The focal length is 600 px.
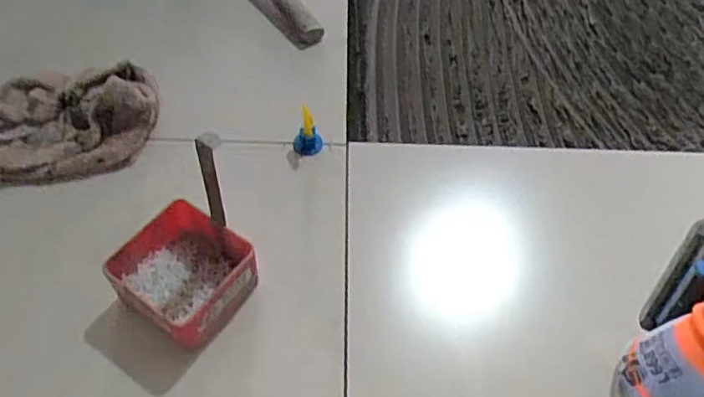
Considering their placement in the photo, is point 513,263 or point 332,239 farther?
point 513,263

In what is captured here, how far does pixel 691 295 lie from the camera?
456mm

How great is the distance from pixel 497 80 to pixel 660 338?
17.25 inches

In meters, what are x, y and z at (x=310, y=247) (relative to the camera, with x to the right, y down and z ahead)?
(-0.043, 0.051, 0.619)

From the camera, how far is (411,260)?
29.76 inches

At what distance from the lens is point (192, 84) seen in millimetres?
844

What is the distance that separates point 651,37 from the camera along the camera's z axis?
831mm

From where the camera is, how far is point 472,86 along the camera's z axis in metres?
0.767

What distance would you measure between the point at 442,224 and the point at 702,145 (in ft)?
1.066

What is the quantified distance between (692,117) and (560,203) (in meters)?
0.203

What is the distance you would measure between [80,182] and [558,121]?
0.545m

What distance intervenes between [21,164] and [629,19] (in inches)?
31.53

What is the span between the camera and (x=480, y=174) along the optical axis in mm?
703

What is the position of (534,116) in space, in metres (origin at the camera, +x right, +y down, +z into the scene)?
(0.222, -0.099, 0.726)

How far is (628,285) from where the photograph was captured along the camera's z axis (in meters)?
0.741

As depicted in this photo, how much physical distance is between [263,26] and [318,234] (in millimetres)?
329

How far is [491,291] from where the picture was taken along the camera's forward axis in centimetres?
76.7

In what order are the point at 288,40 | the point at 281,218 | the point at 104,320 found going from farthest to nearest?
the point at 288,40 → the point at 281,218 → the point at 104,320

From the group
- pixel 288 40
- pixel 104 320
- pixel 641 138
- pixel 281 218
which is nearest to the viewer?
pixel 104 320

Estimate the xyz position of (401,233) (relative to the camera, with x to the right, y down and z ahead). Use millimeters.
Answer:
(62, 43, 741)

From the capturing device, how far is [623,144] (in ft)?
2.312

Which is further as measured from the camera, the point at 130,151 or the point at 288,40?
the point at 288,40

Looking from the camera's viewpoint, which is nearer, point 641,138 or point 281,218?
point 281,218
